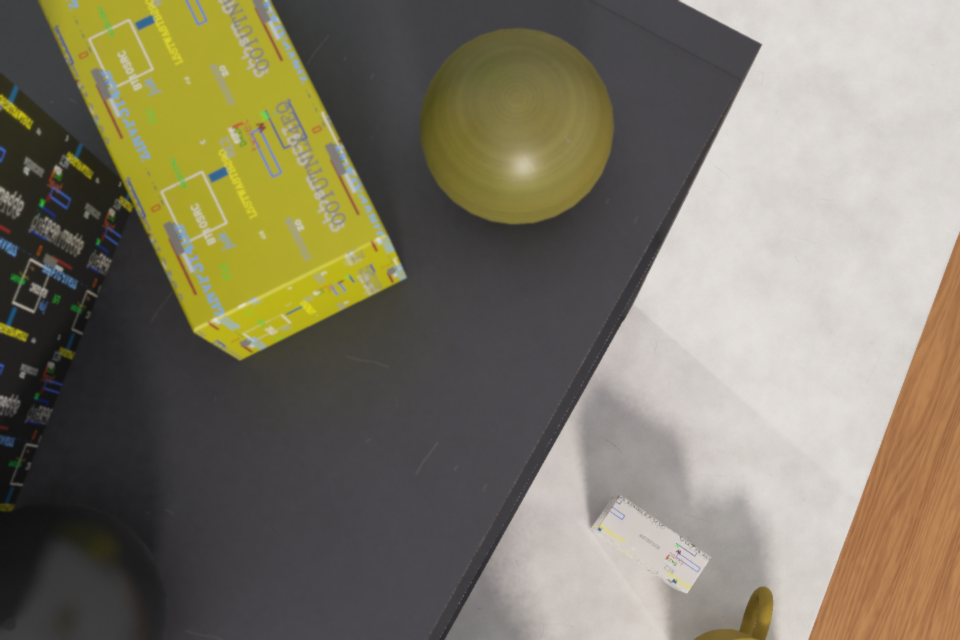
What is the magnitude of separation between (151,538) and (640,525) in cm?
54.6

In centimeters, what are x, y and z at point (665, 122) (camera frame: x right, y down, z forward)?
(6.8, -7.2, 50.6)

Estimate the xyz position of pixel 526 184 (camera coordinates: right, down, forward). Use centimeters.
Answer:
(1.5, -4.4, 44.8)

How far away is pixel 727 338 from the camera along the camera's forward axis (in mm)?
1083

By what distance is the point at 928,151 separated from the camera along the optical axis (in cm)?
110.1

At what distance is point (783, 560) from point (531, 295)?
62.8 cm

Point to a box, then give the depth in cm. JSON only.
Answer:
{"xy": [650, 543], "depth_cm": 97.7}

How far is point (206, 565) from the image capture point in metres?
0.486

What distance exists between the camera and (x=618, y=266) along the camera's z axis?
49.8cm

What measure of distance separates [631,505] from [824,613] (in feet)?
3.361

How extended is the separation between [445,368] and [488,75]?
109 mm

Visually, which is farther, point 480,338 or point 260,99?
point 480,338

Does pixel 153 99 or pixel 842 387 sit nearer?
pixel 153 99

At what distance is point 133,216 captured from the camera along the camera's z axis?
1.660 feet

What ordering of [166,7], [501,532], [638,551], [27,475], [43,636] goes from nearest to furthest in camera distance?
[43,636] < [166,7] < [27,475] < [638,551] < [501,532]

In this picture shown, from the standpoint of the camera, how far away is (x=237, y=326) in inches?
17.56

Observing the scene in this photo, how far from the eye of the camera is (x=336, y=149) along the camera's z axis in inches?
17.03

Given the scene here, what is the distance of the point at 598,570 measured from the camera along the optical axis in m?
1.059
